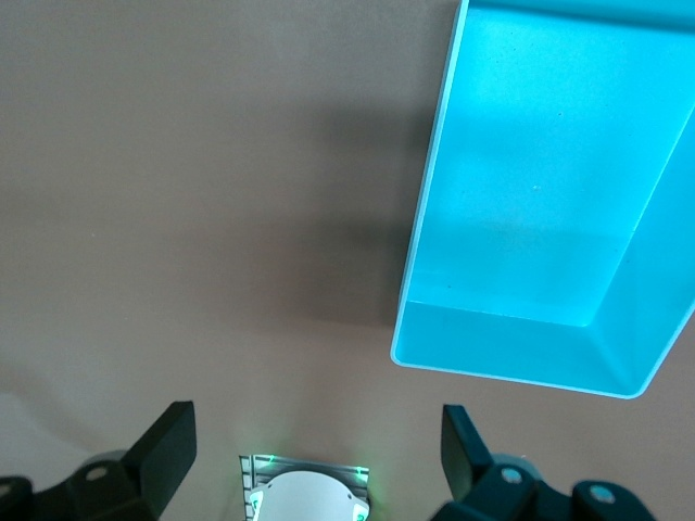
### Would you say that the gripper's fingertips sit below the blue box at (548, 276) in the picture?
Yes.

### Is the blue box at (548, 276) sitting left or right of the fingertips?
right

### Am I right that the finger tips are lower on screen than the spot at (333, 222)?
Yes.

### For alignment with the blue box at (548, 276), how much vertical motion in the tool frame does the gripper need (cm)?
1.0 centimetres up.

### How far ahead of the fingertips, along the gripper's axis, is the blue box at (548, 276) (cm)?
That'd be 29.3 centimetres.

